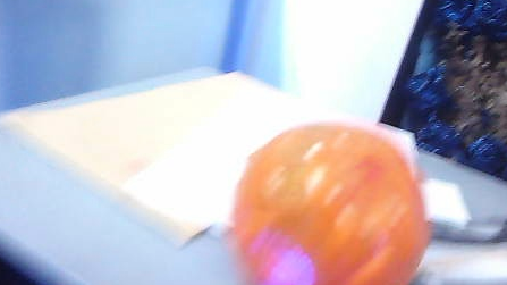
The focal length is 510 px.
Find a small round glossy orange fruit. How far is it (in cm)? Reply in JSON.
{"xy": [330, 228], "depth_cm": 18.3}
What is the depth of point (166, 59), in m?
0.685
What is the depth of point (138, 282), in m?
0.207
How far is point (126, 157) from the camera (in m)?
0.295
